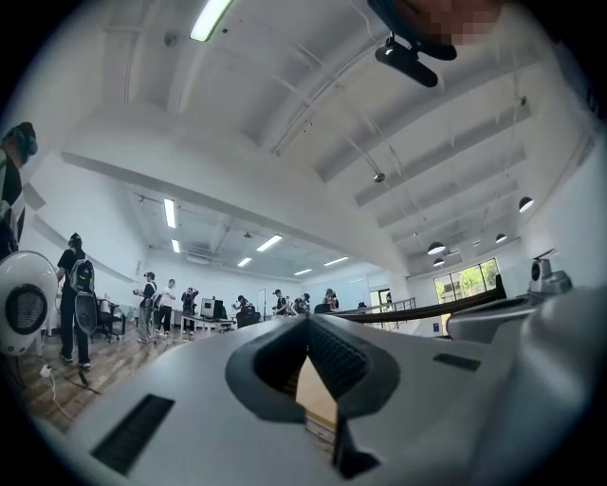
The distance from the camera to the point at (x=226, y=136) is 1604 millimetres.
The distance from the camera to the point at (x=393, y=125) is 1756 millimetres.
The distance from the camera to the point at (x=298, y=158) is 2491 millimetres.
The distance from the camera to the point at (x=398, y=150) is 2281 millimetres.
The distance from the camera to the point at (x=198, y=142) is 1319 millimetres.
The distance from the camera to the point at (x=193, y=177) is 1215 millimetres.
